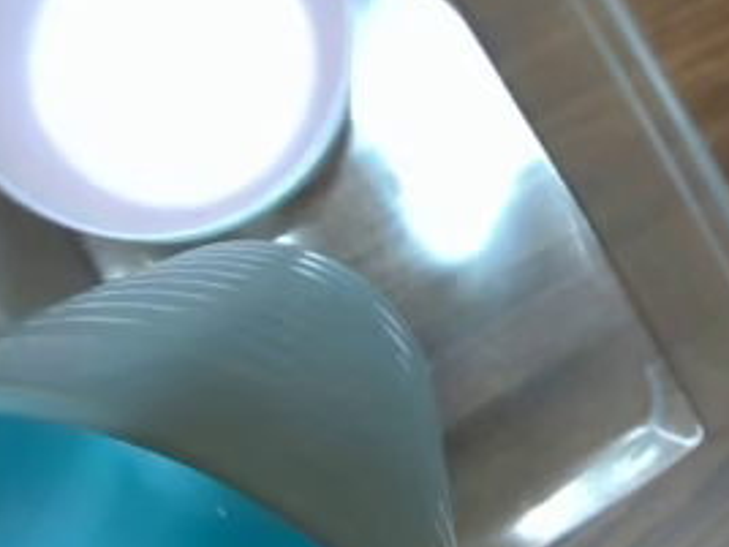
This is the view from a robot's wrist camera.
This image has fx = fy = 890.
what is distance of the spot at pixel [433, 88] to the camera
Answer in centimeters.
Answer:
32.4
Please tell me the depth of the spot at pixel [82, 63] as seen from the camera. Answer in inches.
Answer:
11.7
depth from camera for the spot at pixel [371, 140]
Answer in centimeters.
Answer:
32.4
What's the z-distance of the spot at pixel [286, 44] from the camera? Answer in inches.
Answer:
11.7
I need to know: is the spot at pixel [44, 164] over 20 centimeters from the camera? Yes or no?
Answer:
Yes.
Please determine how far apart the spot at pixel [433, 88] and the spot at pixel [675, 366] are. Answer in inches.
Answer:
5.4
